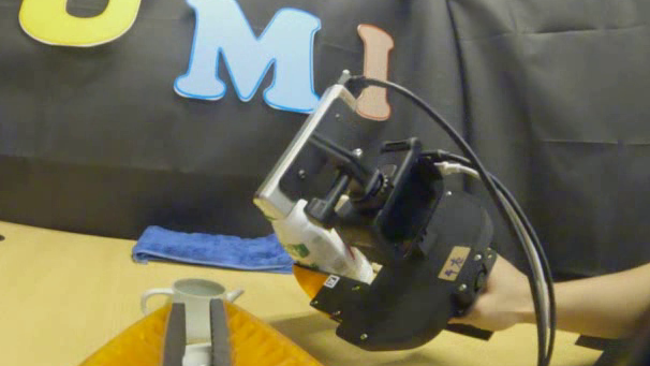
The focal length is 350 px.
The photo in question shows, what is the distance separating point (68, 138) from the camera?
56.4 cm

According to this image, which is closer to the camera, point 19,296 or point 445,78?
point 19,296

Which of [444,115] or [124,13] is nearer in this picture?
[124,13]

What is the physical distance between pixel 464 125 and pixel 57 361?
1.224m

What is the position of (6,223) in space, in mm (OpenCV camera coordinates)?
(-701, 129, 523)

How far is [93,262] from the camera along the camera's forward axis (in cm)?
48.7

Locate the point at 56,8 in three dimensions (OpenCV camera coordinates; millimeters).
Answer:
(-575, -471, 504)

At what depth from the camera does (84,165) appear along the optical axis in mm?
590

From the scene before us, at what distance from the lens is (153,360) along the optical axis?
8.4 centimetres

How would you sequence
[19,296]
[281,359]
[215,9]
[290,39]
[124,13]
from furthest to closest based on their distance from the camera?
[290,39]
[215,9]
[124,13]
[19,296]
[281,359]

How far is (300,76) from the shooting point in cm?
84.2

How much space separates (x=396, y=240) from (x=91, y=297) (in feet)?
1.295

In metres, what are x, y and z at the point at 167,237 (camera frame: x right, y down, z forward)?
(-0.324, 0.138, 0.660)

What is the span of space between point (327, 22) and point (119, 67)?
592 mm

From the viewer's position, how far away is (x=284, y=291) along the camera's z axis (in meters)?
0.566

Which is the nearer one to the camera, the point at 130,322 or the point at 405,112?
the point at 130,322

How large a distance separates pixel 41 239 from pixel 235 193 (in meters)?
0.458

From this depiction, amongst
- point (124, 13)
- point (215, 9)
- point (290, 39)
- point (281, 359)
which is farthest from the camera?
point (290, 39)

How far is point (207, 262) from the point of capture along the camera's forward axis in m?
0.618

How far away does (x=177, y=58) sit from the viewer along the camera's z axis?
0.678 metres

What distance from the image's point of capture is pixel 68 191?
588 mm

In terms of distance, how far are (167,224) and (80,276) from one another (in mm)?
315

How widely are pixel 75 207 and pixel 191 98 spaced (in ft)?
1.294
